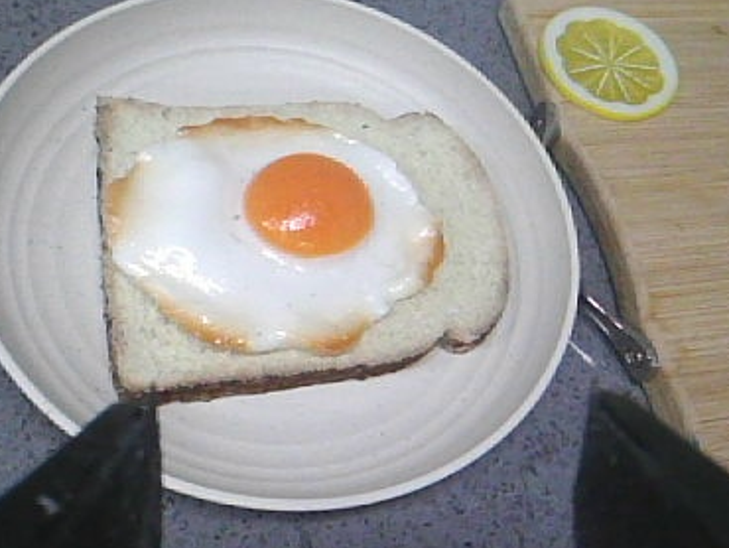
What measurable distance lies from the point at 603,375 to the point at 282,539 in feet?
0.407

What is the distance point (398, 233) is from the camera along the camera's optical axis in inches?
12.48

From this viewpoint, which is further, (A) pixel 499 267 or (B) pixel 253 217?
(A) pixel 499 267

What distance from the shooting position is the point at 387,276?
0.308 metres

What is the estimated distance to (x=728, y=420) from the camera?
1.044 ft

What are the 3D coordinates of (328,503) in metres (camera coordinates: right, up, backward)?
(-0.010, -0.063, -0.268)

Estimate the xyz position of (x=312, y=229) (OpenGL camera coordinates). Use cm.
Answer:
(-1.7, 1.4, -30.5)

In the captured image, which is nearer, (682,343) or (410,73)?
(682,343)

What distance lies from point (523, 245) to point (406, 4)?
13.3cm

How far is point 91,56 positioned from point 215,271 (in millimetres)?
98

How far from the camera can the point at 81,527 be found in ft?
0.291

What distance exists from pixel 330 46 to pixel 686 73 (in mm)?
153

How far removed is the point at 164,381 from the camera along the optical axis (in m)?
0.280

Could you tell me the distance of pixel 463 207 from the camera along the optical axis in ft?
1.091

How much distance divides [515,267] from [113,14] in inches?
6.48

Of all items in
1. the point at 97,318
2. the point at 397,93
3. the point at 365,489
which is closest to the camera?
the point at 365,489

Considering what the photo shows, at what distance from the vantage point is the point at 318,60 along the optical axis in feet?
1.194

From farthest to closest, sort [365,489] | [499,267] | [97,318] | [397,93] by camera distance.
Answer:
[397,93] → [499,267] → [97,318] → [365,489]

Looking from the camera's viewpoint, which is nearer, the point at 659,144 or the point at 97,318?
the point at 97,318

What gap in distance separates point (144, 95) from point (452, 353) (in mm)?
141

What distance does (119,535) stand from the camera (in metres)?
0.098

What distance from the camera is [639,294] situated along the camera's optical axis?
338 mm

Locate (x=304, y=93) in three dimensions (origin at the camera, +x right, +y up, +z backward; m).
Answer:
(-0.022, 0.067, -0.359)
